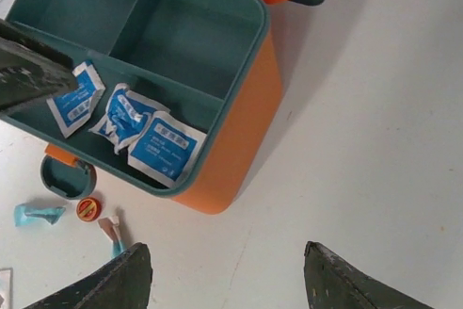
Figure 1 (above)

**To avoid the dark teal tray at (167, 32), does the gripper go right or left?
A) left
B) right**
B) right

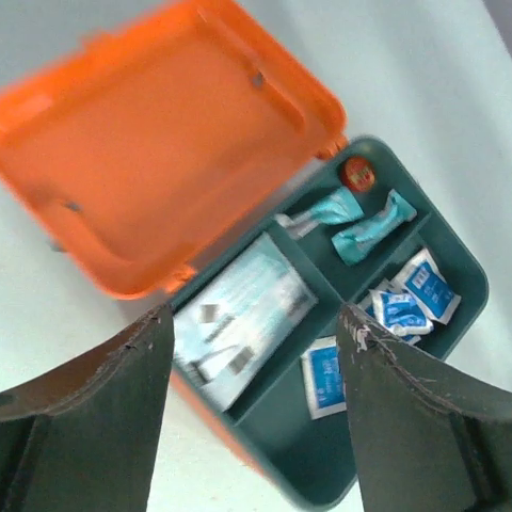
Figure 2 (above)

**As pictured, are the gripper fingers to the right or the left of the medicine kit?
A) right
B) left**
A) right

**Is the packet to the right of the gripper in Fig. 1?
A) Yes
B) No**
B) No

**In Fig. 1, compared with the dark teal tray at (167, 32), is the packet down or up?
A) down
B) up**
A) down

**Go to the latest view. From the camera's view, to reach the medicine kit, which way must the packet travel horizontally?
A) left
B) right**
A) left

